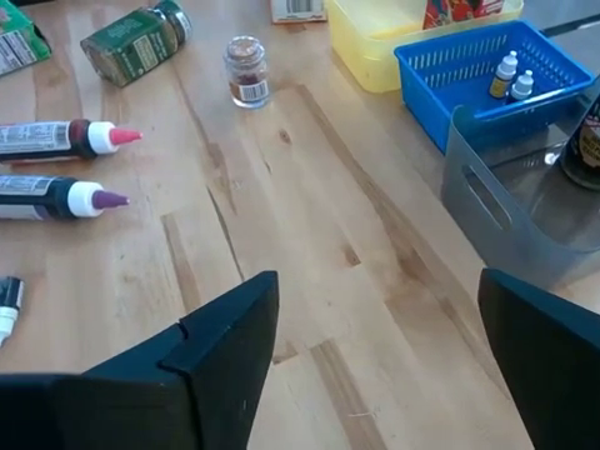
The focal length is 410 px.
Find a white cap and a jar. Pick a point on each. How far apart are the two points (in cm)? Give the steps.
White cap: pixel (0, 316), depth ≈ 26.8 cm
Jar: pixel (245, 54), depth ≈ 37.7 cm
Offset in the image plane ≈ 25.8 cm
Depth offset = 37.7 - 26.8 = 10.9 cm
Total distance = √(offset in the image plane² + depth offset²) = √(25.8² + 10.9²) = 28.0 cm
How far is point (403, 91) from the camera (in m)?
0.40
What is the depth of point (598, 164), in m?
0.33
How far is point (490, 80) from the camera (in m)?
0.44
